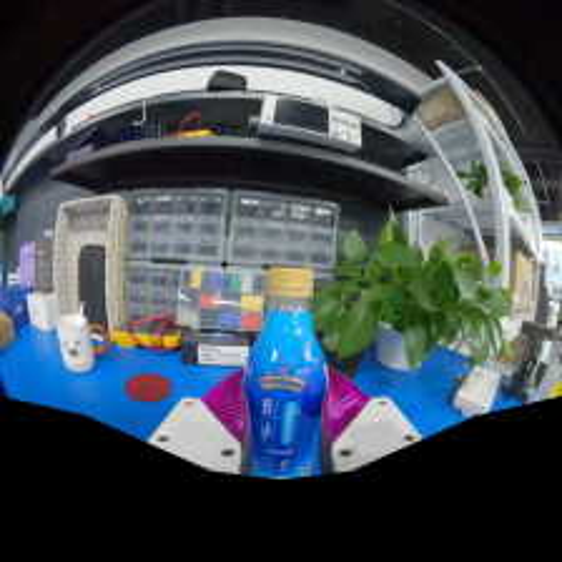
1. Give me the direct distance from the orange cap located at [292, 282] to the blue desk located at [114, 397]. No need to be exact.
35cm
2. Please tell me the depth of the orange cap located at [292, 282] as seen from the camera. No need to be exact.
12cm
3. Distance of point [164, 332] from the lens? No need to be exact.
43cm
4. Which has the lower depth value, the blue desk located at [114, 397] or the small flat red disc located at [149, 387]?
the blue desk
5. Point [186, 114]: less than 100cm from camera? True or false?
true
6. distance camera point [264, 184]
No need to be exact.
62cm
